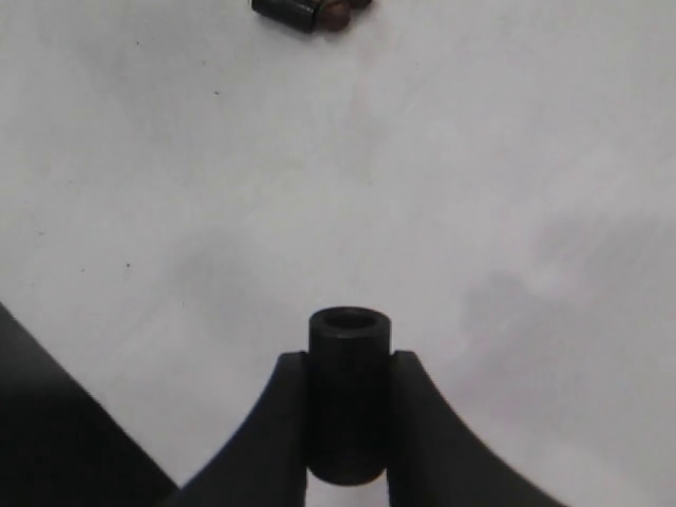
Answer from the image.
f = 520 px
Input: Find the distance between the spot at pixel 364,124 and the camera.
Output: approx. 0.288 m
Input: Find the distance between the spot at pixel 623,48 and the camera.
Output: approx. 0.296 m
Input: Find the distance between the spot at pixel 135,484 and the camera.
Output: approx. 0.268 m
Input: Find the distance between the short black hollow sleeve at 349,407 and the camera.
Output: approx. 0.104 m
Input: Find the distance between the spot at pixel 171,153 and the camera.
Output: approx. 0.284 m
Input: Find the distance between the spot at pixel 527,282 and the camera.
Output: approx. 0.285 m
